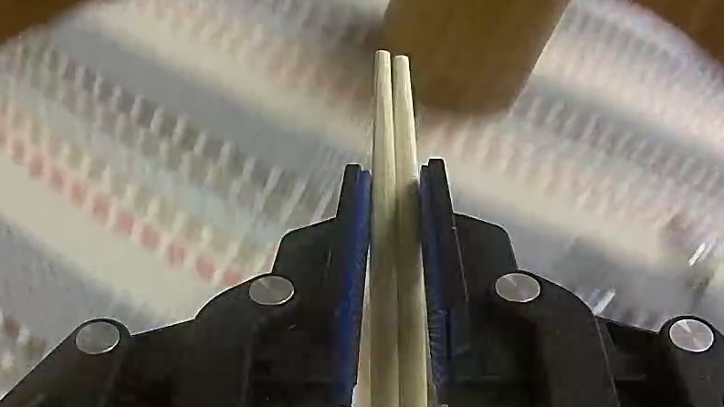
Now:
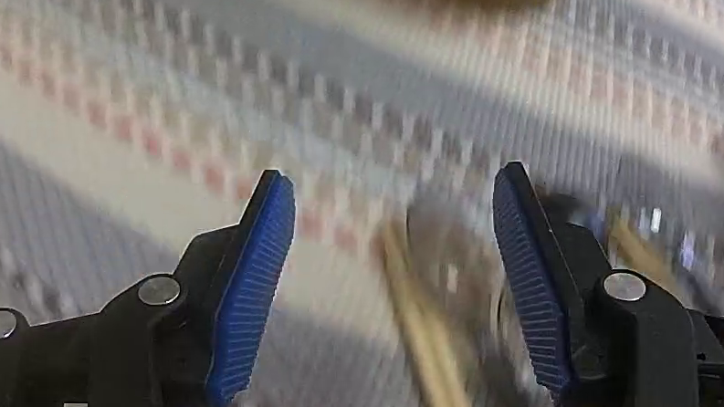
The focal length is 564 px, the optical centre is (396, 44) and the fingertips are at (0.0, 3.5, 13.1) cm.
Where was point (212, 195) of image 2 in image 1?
[204, 283]
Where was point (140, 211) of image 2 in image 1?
[142, 295]
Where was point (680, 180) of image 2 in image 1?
[633, 262]
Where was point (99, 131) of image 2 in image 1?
[103, 224]
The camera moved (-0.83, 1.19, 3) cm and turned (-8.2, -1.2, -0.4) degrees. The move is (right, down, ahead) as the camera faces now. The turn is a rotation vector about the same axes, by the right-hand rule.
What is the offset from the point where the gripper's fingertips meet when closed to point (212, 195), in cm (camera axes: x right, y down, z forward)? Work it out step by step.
In image 1: (204, 283)
Lens distortion: too large to triangulate
Estimated depth ≈ 18.4 cm
Right of the camera ≈ -6.4 cm
Down from the camera ≈ 5.2 cm
From the fingertips = (right, down, depth) − fingertips = (-6.4, 5.2, 18.4) − (0.0, 3.5, 13.1) = (-6.4, 1.7, 5.3) cm
Would closing now pinch that exact spot? no
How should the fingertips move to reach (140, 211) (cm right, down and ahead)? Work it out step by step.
In image 1: (142, 295)
Lens distortion: too large to triangulate
Estimated depth ≈ 17.1 cm
Right of the camera ≈ -8.7 cm
Down from the camera ≈ 5.6 cm
From the fingertips = (right, down, depth) − fingertips = (-8.7, 5.6, 17.1) − (0.0, 3.5, 13.1) = (-8.7, 2.1, 4.0) cm
Would closing now pinch that exact spot? no
